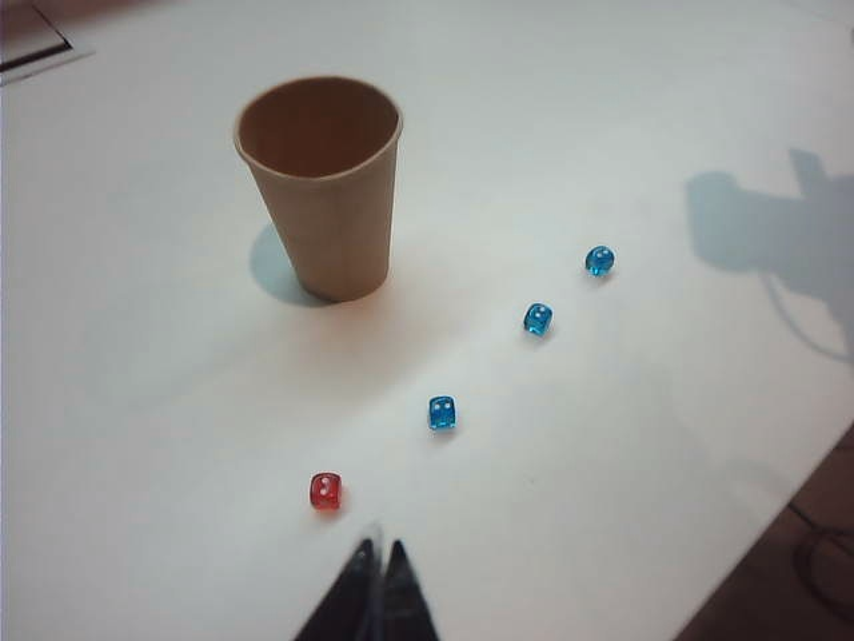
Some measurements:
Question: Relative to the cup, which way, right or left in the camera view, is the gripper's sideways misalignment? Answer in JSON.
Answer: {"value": "right"}

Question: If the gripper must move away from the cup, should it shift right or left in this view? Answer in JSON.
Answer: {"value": "right"}

